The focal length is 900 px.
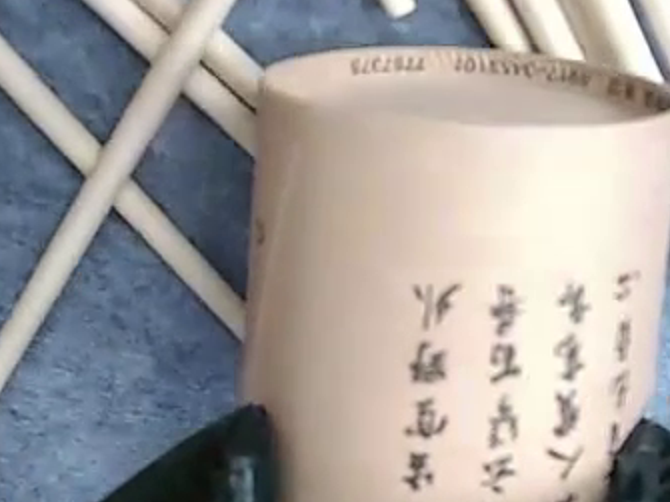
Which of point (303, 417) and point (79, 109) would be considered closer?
point (303, 417)

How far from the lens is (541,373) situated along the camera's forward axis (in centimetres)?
10.3

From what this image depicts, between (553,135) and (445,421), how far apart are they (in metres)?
0.035

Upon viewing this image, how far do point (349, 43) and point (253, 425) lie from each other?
63 mm

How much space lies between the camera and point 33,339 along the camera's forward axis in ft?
0.585

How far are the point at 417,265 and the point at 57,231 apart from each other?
8.3 centimetres

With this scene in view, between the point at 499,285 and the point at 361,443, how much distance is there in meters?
0.026

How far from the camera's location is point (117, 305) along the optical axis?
0.568 feet

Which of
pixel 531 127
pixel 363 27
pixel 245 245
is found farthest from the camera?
pixel 245 245

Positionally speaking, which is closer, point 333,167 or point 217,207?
point 333,167

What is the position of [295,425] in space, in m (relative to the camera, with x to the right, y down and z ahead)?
(-0.005, 0.022, 0.114)

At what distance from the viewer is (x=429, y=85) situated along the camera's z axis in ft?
0.376

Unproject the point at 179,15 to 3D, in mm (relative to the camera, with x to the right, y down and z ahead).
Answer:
(-24, -36, 139)

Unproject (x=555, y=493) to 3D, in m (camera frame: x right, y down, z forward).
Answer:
(0.027, 0.029, 0.109)

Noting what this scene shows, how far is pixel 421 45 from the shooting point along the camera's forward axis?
143 millimetres

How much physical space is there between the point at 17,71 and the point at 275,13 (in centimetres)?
4.3

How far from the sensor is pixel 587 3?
0.430 feet

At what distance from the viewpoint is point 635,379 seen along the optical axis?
112 mm

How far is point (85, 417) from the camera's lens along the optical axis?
0.613 ft

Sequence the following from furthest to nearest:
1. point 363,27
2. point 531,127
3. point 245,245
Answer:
1. point 245,245
2. point 363,27
3. point 531,127

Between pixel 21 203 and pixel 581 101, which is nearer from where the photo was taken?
pixel 581 101

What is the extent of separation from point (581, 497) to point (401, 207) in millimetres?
44

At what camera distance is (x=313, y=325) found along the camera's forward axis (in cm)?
10.9
